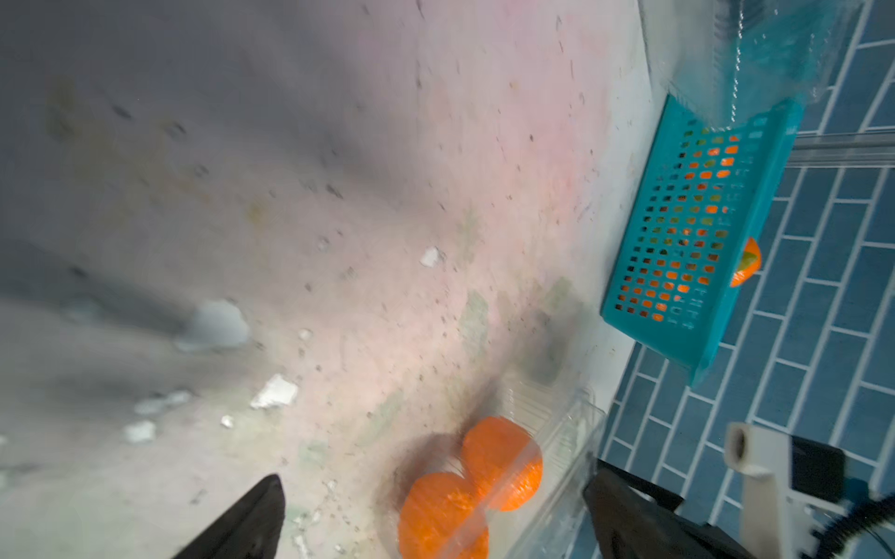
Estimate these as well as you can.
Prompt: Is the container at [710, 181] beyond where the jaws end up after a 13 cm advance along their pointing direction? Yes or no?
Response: Yes.

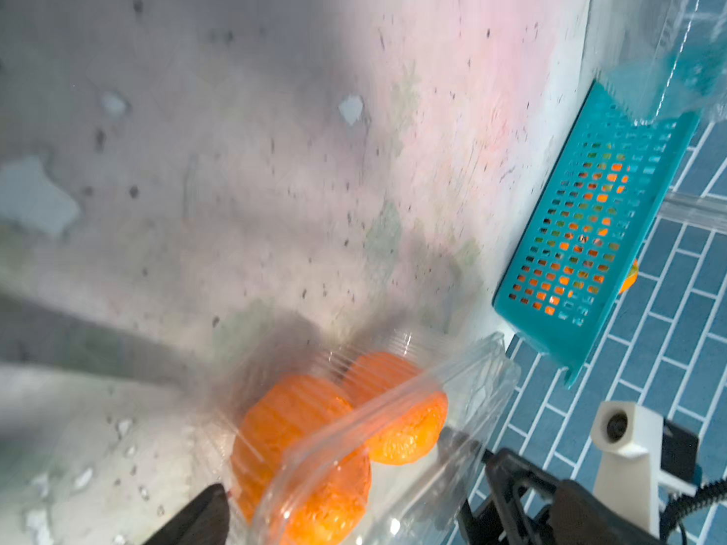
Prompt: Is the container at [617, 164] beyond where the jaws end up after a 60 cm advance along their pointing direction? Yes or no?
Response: No.

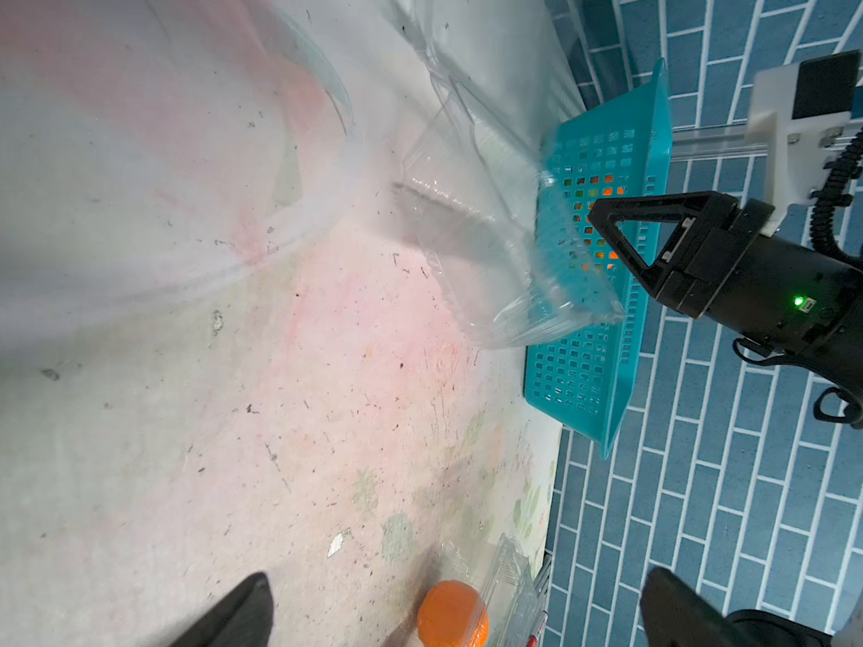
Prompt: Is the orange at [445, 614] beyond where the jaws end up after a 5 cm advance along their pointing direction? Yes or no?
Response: Yes.

